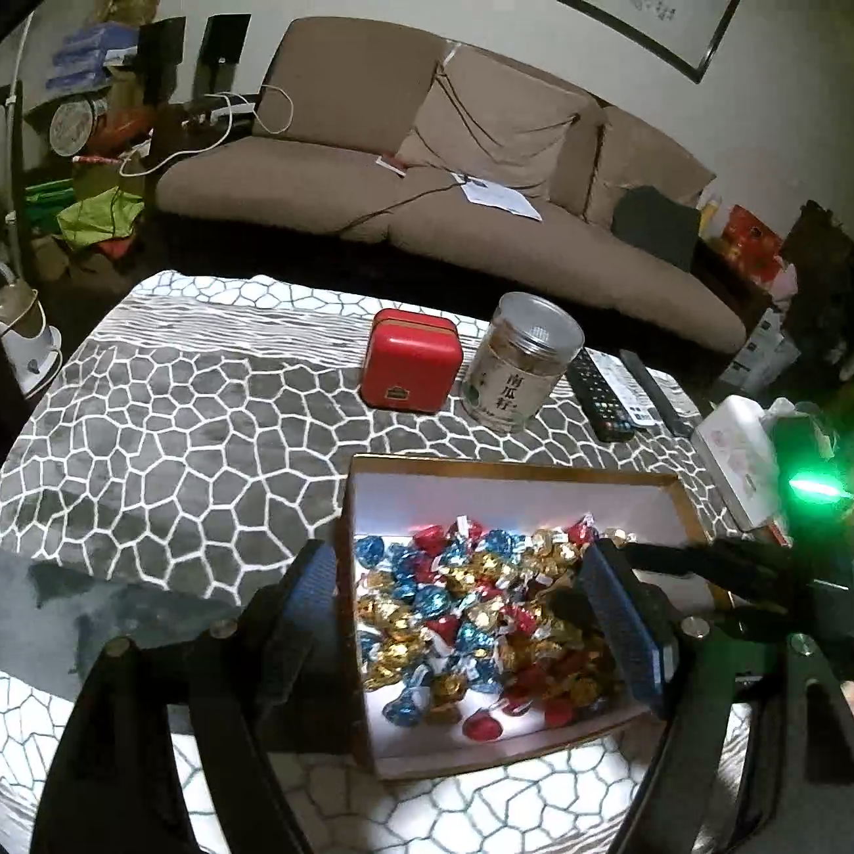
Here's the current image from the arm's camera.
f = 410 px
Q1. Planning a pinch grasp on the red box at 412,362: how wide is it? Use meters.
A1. 0.074 m

